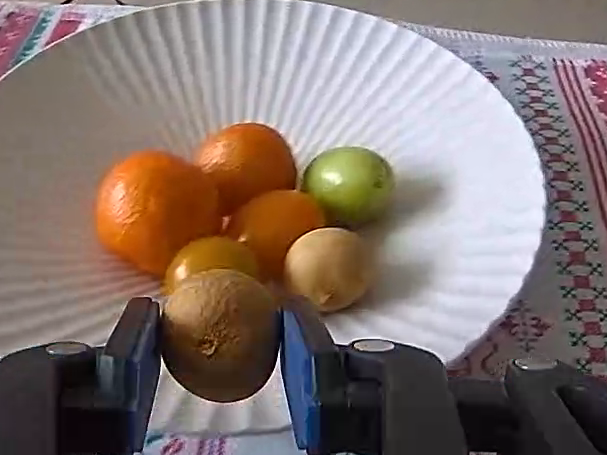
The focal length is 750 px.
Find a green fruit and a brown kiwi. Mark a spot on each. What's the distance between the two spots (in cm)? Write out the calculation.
Green fruit: at (346, 186), depth ≈ 24.9 cm
Brown kiwi: at (218, 336), depth ≈ 13.2 cm
Gap across the image ≈ 4.8 cm
Depth gap = 24.9 - 13.2 = 11.7 cm
Straight-line distance = √(gap across the image² + depth gap²) = √(4.8² + 11.7²) = 12.6 cm
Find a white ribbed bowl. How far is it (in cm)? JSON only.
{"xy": [23, 144], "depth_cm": 28.3}
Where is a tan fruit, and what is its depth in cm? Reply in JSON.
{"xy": [326, 269], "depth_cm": 21.7}
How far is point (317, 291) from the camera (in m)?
0.218
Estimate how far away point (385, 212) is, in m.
0.261
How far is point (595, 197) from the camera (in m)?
0.278
